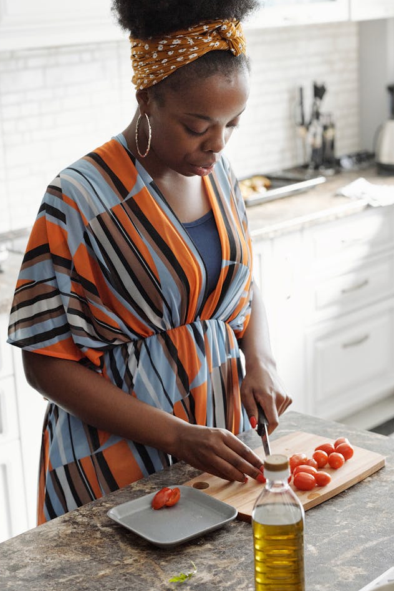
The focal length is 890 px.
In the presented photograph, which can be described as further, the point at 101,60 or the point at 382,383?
the point at 382,383

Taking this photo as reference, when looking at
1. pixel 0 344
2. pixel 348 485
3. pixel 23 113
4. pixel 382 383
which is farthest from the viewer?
pixel 382 383

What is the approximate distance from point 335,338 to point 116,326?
7.70ft

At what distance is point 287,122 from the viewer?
4194 millimetres

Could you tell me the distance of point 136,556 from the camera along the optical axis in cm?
126

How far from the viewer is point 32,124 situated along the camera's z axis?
10.5 ft

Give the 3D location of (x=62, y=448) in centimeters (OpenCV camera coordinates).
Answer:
(-24, 27, 160)

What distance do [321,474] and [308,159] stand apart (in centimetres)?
304

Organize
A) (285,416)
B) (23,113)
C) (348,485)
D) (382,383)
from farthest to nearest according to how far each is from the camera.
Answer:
(382,383), (23,113), (285,416), (348,485)

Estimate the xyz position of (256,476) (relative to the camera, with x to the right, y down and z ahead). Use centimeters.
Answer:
(10, 29, 143)

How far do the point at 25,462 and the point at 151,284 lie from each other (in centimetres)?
125

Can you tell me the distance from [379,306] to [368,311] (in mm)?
91

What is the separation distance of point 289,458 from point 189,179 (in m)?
0.56

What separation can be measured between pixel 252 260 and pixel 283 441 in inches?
14.4

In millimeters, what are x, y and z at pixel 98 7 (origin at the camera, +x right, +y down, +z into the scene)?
(-320, -936, 2881)

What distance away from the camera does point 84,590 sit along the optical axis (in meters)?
1.18

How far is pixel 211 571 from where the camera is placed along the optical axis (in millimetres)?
1215

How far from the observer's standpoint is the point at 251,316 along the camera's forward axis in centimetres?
185

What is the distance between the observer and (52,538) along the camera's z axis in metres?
1.33

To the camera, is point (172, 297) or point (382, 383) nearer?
point (172, 297)

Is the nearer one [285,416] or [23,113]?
[285,416]

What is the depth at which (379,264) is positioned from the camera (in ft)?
12.8

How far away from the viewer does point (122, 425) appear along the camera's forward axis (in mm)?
1508
